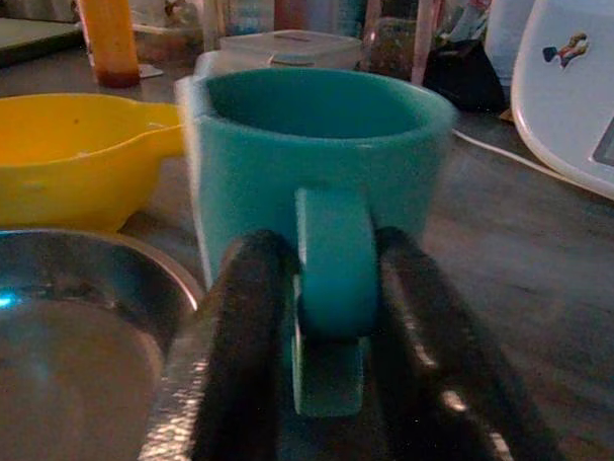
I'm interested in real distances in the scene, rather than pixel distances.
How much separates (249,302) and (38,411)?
0.106 metres

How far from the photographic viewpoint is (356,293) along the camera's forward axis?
0.075m

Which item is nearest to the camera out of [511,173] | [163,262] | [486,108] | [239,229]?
[239,229]

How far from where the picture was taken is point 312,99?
0.164 meters

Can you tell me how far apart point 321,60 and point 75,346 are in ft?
1.079

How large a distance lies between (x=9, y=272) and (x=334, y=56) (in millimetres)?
336

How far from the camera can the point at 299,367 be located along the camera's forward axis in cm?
8.7

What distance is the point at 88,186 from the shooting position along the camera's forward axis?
17.6cm

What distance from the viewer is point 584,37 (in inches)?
10.32

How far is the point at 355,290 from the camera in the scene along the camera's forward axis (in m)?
0.075

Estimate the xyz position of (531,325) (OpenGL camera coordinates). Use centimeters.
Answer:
(9.1, -3.8, -16.6)

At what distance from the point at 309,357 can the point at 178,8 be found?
1.842ft

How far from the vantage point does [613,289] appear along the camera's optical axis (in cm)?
18.9

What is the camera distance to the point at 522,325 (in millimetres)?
166

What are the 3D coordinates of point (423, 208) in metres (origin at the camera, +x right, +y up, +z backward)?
(0.033, 0.007, -0.118)

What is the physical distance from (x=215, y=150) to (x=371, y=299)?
0.175 feet

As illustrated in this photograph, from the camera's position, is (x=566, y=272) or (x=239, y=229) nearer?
(x=239, y=229)

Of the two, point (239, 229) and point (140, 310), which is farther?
point (140, 310)

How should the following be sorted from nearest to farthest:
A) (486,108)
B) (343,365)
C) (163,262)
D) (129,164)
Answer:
(343,365) < (163,262) < (129,164) < (486,108)

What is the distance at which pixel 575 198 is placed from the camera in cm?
25.5

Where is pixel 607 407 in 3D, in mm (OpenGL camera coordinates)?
(98, -58, -135)

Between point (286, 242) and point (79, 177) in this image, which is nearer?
point (286, 242)

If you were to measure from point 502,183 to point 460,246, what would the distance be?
3.42 inches
